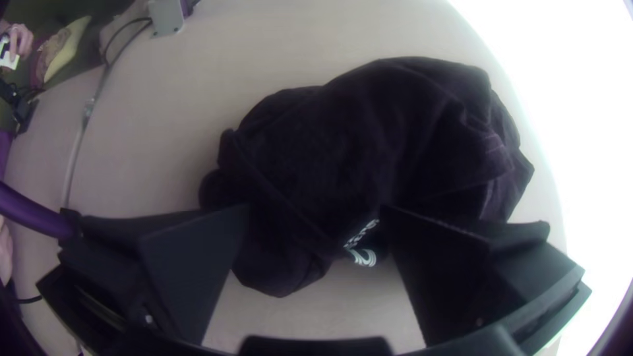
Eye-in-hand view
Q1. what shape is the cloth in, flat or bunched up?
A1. It's bunched up into an irregular, rumpled heap.

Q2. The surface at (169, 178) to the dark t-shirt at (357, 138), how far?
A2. Approximately 16.6 centimetres

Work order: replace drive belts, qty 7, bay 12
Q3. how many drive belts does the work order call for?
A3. 7 drive belts

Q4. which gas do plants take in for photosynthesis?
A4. Plants take in carbon dioxide for photosynthesis.

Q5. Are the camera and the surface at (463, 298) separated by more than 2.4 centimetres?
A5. Yes

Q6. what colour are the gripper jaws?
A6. The gripper jaws are black.

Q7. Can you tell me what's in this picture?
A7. A dark, crumpled piece of fabric with some light lettering lies on a pale surface, with two gripper jaws in front of it and some cables off to the left.

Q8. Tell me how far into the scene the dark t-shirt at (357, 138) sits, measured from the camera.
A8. Approximately 11.4 centimetres

